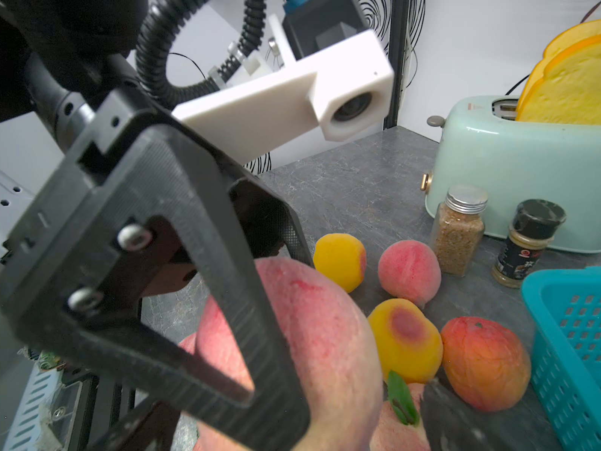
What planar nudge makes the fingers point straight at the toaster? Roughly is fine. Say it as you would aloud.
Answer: thirty-three centimetres to the right, one centimetre up
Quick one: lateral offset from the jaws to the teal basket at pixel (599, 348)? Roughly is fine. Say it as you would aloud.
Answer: twenty-eight centimetres to the right
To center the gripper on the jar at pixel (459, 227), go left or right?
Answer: right
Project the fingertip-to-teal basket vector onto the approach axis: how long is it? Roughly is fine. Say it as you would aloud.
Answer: ten centimetres
